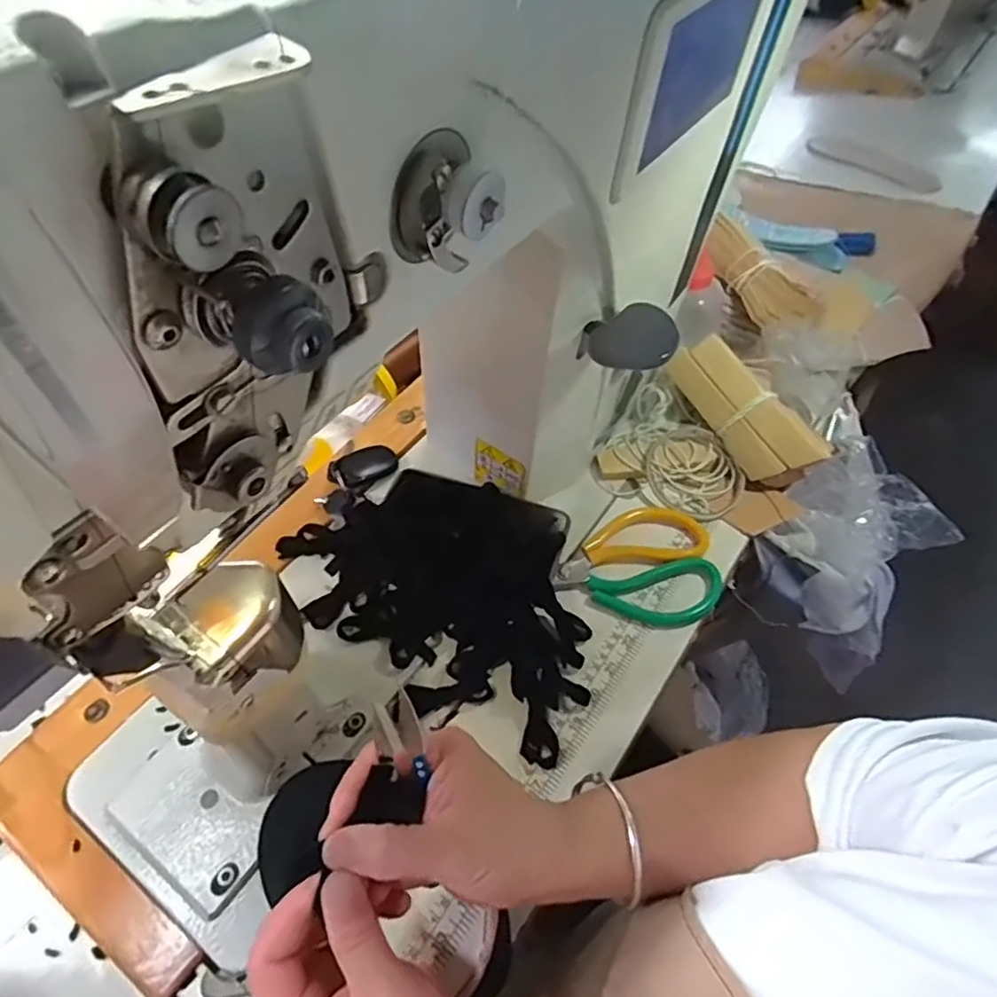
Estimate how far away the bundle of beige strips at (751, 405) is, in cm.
54.3
